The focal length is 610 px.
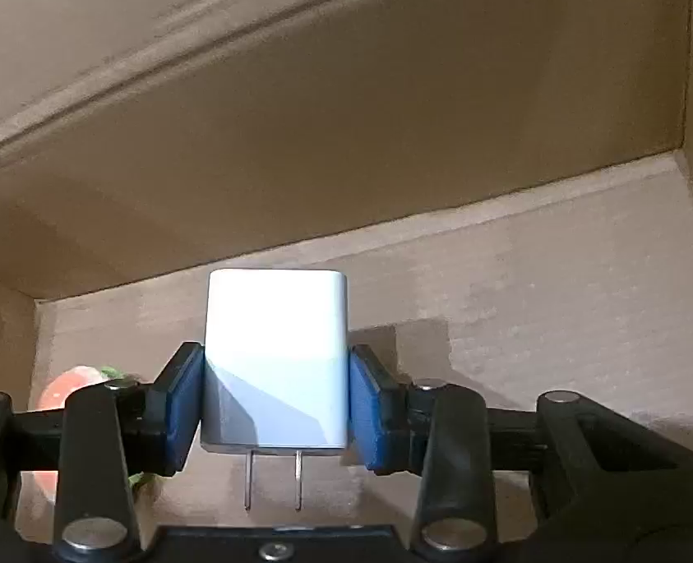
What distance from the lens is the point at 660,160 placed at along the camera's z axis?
0.610 feet

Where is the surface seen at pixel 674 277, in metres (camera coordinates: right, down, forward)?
(0.101, 0.001, 0.174)

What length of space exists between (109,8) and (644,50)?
0.137m

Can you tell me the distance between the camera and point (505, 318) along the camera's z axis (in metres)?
0.192

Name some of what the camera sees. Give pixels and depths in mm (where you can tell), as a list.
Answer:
- toy (62, 391)
- white wall charger (276, 358): 134 mm

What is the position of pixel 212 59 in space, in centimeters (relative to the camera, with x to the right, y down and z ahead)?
(-3.3, -5.6, 14.9)

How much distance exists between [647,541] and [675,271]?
138mm

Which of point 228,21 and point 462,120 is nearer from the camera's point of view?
point 228,21

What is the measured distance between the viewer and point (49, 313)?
272mm

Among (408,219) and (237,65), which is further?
(408,219)

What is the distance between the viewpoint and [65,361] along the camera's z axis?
25.6 cm

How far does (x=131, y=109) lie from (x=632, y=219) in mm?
156

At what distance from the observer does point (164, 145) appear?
17.7cm

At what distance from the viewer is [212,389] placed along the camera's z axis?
0.131m

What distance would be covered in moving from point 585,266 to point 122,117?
0.146 metres

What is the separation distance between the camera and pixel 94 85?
0.154 metres

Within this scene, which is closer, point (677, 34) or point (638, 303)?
point (677, 34)

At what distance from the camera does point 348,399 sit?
133mm
